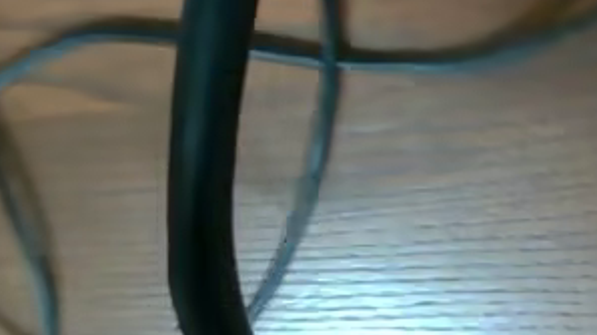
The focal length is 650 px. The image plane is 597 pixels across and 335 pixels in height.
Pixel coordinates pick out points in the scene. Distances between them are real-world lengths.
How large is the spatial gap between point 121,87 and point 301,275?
8.2cm

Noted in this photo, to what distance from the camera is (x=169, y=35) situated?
0.653ft

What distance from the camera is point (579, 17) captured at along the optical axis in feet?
0.553

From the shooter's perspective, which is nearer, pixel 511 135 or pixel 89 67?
pixel 511 135

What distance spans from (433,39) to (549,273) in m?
0.071

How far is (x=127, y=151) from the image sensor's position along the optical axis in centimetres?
20.8

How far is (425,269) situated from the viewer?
187 millimetres

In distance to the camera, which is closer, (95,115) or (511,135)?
(511,135)

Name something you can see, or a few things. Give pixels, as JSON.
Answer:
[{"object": "black cord", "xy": [217, 121]}]

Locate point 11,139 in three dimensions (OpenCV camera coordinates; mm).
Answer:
(-98, -9, 220)

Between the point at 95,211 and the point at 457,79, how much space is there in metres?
0.123

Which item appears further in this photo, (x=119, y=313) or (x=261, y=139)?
(x=119, y=313)

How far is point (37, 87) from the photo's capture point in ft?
0.703

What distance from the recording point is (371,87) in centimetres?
18.5

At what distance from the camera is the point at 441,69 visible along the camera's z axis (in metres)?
0.179

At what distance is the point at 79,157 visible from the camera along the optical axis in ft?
0.701

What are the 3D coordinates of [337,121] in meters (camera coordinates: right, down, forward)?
(0.011, -0.013, 0.189)
